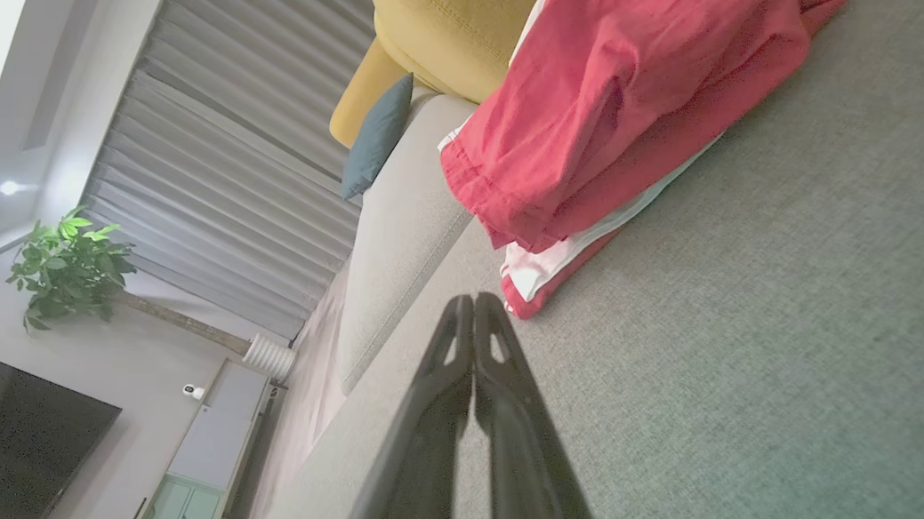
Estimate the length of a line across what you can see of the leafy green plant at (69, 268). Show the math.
Real size ≈ 66.3 cm
Opposite edges: (53, 226), (88, 315)
Apparent size = √((88 − 53)² + (315 − 226)²) = 96 px
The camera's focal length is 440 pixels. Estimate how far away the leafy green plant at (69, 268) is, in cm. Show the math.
Depth = focal length × real size / apparent size = 440 × 66.3 / 96 = 303.9 cm
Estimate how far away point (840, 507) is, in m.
0.114
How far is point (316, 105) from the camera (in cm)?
353.9
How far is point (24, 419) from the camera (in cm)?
224.5
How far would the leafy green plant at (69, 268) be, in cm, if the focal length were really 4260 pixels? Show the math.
Depth = focal length × real size / apparent size = 4260 × 66.3 / 96 = 2942.1 cm
